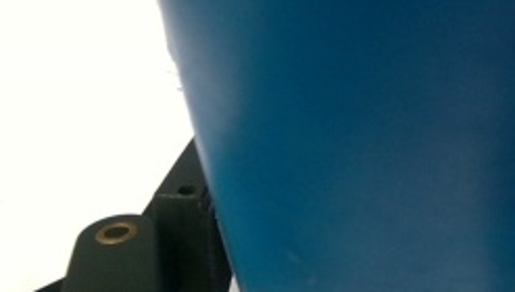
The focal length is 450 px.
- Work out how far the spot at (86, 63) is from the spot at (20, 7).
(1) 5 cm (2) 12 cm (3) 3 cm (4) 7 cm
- (4)
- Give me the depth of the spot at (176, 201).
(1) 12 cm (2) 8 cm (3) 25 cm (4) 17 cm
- (2)
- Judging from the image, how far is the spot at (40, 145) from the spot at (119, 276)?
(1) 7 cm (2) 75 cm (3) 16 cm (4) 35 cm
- (3)
